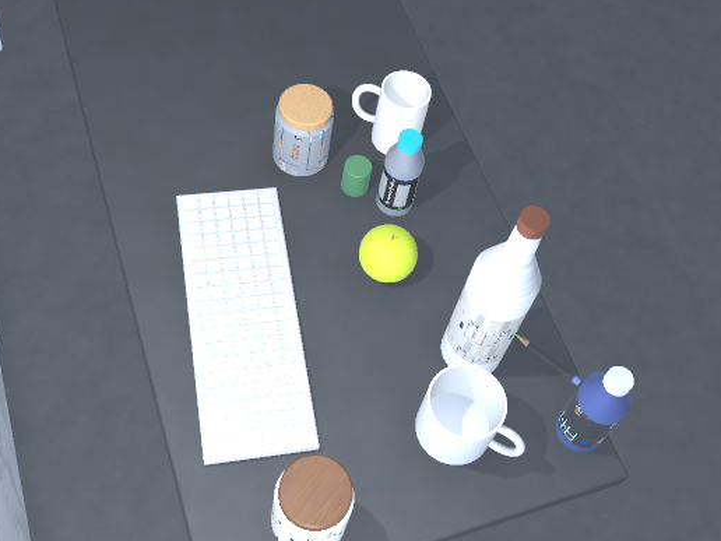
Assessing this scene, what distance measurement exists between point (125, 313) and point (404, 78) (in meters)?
1.132

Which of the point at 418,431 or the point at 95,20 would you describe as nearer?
the point at 418,431

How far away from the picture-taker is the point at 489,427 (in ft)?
3.906

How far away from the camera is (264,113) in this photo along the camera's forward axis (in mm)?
1392

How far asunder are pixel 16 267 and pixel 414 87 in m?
1.274

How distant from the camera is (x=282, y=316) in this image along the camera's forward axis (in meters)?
1.220

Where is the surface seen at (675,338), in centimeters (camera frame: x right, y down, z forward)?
(74.7, 16.2, 237.7)

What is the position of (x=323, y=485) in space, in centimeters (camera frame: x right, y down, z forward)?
(-3.8, 21.9, 103.4)

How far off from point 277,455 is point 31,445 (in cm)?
109.7

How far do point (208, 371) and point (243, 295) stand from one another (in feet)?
0.352

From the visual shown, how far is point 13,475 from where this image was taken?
6.318ft

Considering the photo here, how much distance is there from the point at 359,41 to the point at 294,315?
478mm

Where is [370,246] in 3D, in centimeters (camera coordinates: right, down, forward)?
(1.3, -3.0, 123.4)

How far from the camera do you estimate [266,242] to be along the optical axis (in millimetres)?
1269

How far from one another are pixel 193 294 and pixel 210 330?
5.5cm

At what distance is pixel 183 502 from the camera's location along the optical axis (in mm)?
1112

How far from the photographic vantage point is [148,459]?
208.5 cm

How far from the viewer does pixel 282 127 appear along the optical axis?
1.268 m

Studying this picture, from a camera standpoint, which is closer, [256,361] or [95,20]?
[256,361]

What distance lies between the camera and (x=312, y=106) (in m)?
1.264
